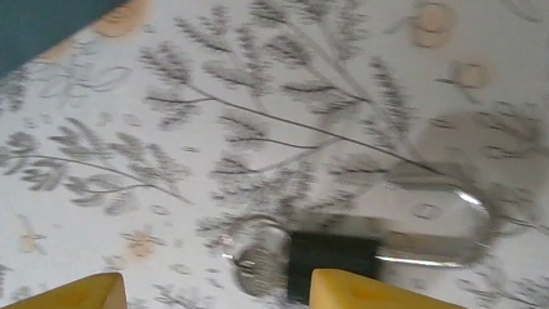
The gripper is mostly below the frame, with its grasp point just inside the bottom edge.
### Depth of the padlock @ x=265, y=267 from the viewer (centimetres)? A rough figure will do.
17

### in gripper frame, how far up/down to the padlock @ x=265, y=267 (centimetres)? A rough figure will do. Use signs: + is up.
-5

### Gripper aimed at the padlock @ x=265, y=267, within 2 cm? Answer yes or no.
no

